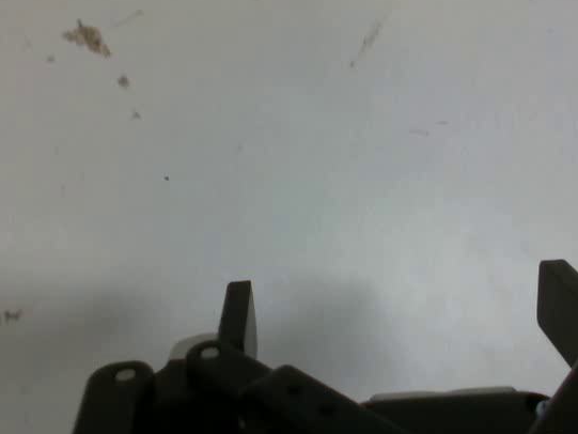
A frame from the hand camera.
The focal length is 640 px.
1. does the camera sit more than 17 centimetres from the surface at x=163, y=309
Yes.
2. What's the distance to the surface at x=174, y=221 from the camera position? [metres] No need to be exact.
Approx. 0.29 metres.
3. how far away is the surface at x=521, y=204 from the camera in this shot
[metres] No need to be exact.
Approx. 0.32 metres.
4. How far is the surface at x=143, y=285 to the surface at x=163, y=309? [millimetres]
Approx. 14 millimetres.
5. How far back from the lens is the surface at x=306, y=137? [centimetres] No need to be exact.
Approx. 30 centimetres.
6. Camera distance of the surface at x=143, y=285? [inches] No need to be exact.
Approx. 11 inches.
